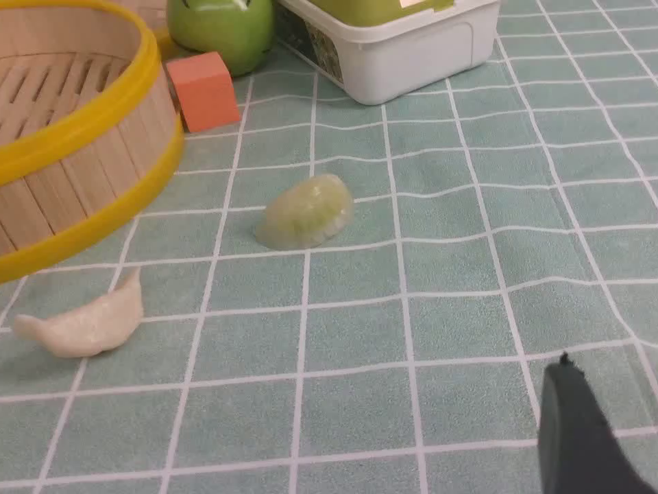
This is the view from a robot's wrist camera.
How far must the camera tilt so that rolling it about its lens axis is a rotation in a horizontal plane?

about 48 degrees

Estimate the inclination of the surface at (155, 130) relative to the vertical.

about 1 degree

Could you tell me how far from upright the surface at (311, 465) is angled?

about 90 degrees

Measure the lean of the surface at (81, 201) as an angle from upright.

about 2 degrees

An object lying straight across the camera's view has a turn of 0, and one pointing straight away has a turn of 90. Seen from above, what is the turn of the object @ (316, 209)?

about 21 degrees

